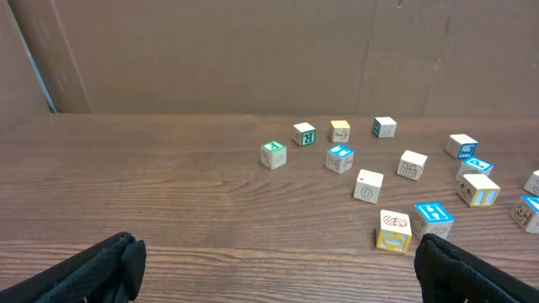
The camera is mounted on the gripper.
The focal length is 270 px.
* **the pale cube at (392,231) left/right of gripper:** right
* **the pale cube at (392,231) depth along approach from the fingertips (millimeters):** 145
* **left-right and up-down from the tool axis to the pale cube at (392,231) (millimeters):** right: 125 / down: 123
